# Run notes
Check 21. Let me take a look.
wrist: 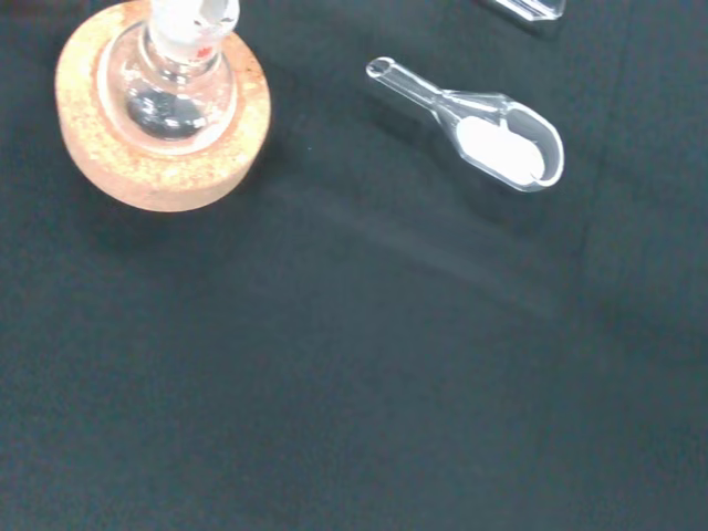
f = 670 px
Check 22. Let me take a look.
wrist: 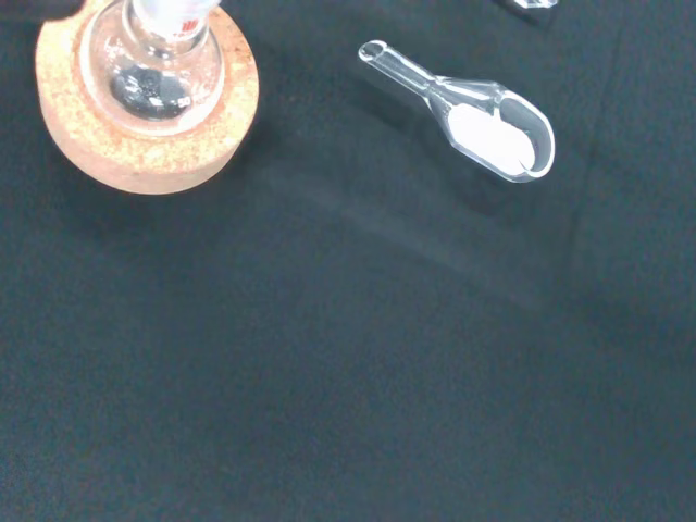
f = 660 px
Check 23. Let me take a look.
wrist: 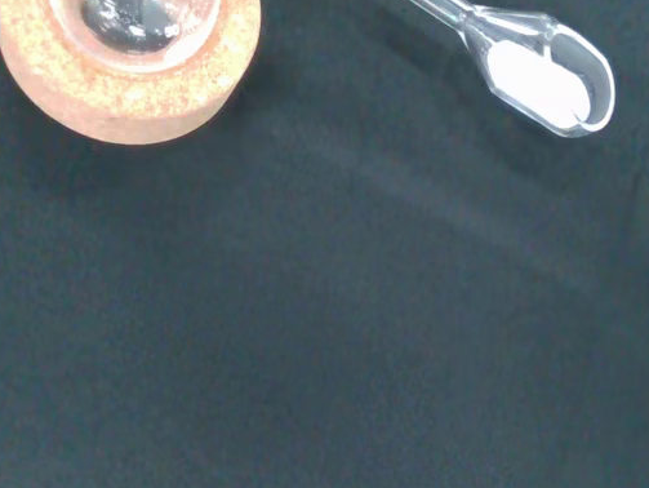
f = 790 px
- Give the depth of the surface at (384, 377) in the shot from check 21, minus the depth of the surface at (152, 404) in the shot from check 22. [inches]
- 1.8 inches
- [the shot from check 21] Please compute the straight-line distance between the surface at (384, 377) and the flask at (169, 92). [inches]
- 5.8 inches
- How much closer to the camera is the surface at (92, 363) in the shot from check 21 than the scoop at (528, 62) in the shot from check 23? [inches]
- 2.2 inches
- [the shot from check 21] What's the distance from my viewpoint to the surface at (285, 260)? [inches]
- 11.5 inches
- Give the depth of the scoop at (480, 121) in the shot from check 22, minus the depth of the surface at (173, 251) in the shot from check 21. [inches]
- 1.7 inches
